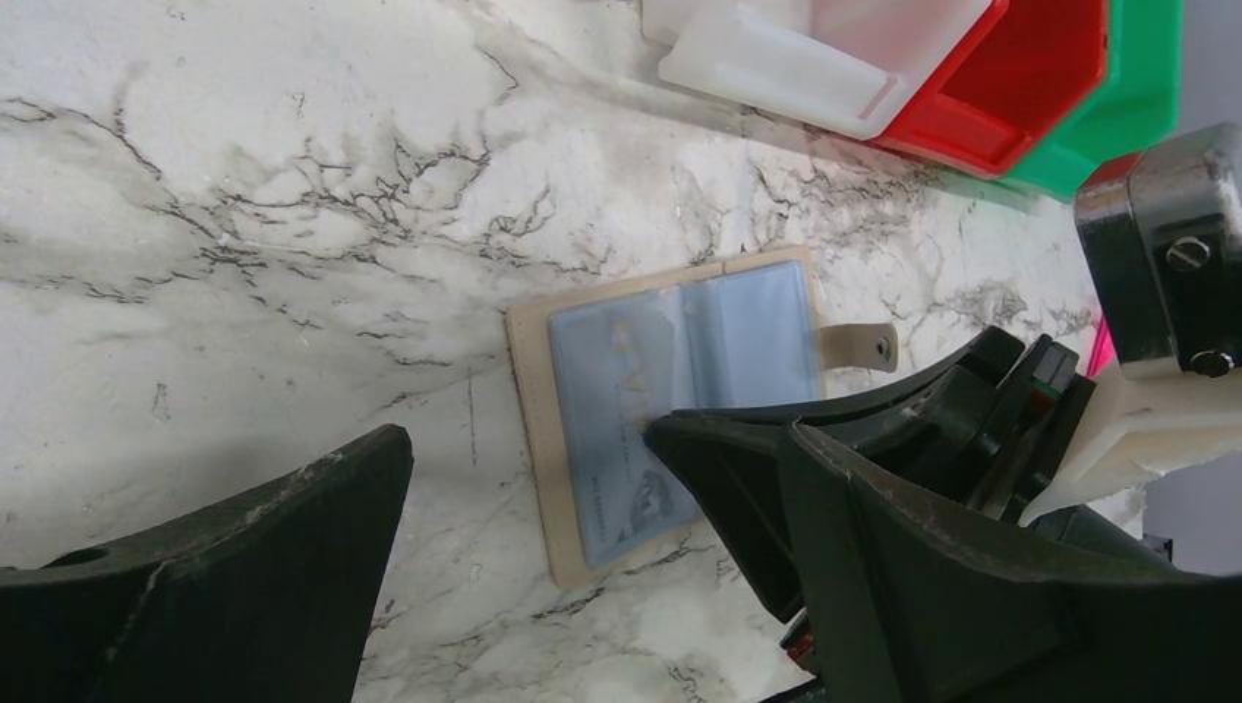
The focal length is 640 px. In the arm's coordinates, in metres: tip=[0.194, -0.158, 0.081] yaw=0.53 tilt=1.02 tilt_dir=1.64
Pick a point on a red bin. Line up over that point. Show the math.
Red bin: at (1024, 66)
Going straight down, the gripper lands at: (474, 416)
Gap right in the image ≈ 0.278 m
Gap up in the image ≈ 0.171 m
Image right, in the arm's axes = (cos(yaw), sin(yaw)) = (cos(0.53), sin(0.53)) = (0.863, 0.506)
Image up, in the arm's axes = (-sin(yaw), cos(yaw)) = (-0.506, 0.863)
Move = gap right × image right + gap up × image up = 0.278 × (0.863, 0.506) + 0.171 × (-0.506, 0.863) = (0.153, 0.288) m
New position = tip + move = (0.194, -0.158) + (0.153, 0.288) = (0.347, 0.130) m
Distance to move = √(0.153² + 0.288²) = 0.326 m
Lined up before the move (within 0.02 m)? 0.326 ≥ 0.02, so no
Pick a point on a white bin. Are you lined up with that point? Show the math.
White bin: at (825, 62)
Going straight down, the gripper lands at: (474, 416)
Gap right in the image ≈ 0.117 m
Gap up in the image ≈ 0.130 m
Image right, in the arm's axes = (cos(yaw), sin(yaw)) = (cos(0.53), sin(0.53)) = (0.863, 0.506)
Image up, in the arm's axes = (-sin(yaw), cos(yaw)) = (-0.506, 0.863)
Move = gap right × image right + gap up × image up = 0.117 × (0.863, 0.506) + 0.130 × (-0.506, 0.863) = (0.035, 0.171) m
New position = tip + move = (0.194, -0.158) + (0.035, 0.171) = (0.229, 0.013) m
Distance to move = √(0.035² + 0.171²) = 0.175 m
Lined up (within 0.02 m)? 0.175 ≥ 0.02, so no
